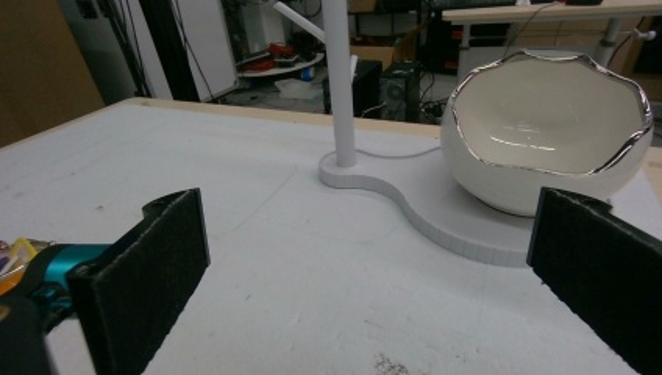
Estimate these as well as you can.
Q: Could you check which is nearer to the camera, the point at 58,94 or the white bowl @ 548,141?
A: The white bowl @ 548,141.
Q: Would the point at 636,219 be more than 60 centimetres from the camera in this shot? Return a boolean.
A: False
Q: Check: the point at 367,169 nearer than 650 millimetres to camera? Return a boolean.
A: True
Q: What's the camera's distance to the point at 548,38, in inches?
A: Approximately 68.9 inches.
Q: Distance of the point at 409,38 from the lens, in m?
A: Approximately 2.450 metres.
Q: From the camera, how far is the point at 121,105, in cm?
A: Approximately 64.2 centimetres.
